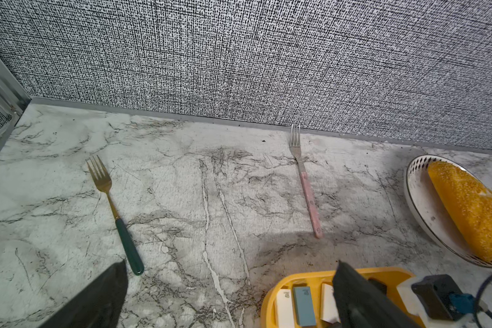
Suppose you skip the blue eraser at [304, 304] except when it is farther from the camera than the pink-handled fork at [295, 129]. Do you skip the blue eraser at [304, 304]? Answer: Yes.
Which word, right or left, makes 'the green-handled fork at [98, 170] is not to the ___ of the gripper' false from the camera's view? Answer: Left.
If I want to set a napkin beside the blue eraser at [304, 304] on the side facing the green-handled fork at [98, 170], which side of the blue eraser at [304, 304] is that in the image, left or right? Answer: Left.
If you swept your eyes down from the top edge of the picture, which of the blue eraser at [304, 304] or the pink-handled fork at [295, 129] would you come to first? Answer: The pink-handled fork.
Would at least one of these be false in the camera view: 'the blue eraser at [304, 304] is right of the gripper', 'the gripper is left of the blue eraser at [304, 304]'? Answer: No.
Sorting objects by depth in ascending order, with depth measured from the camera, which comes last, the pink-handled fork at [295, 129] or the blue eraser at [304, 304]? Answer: The pink-handled fork.
